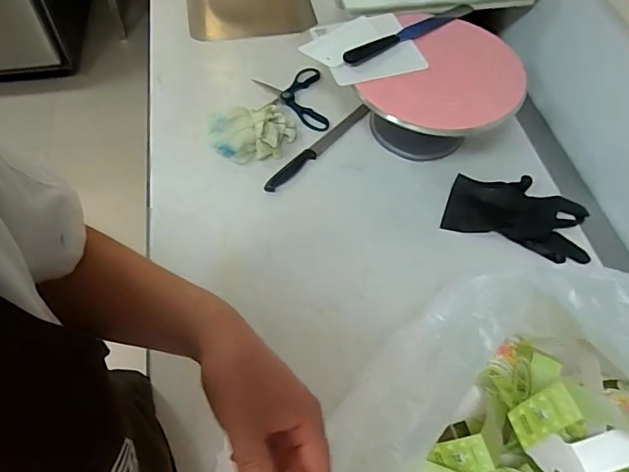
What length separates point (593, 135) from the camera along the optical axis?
998 mm

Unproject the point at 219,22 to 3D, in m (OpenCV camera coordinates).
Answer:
(-0.226, -0.504, 1.105)

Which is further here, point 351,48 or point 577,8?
point 577,8

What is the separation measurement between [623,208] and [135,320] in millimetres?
971

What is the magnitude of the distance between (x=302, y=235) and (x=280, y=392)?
497 millimetres

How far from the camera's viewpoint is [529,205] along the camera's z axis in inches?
32.44

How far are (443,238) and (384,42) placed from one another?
345 mm

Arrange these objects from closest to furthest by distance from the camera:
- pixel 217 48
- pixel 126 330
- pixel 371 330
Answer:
pixel 126 330, pixel 371 330, pixel 217 48

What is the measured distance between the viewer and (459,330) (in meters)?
0.458

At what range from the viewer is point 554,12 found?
945 millimetres

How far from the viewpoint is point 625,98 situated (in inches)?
35.14

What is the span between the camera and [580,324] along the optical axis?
0.452m

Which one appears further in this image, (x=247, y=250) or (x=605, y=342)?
(x=247, y=250)

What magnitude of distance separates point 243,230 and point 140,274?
17.65 inches

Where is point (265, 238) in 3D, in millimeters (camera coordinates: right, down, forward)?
(-84, 5, 797)

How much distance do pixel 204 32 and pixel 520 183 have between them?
2.581ft

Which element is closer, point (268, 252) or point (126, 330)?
point (126, 330)

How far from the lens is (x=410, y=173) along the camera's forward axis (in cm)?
87.1

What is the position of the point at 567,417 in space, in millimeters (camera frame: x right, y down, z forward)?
(210, 151, 411)

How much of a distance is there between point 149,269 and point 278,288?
1.282 ft

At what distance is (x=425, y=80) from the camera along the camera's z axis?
0.810m

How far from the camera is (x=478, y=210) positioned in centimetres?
82.4

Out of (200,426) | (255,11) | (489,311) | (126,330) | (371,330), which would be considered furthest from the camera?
(255,11)
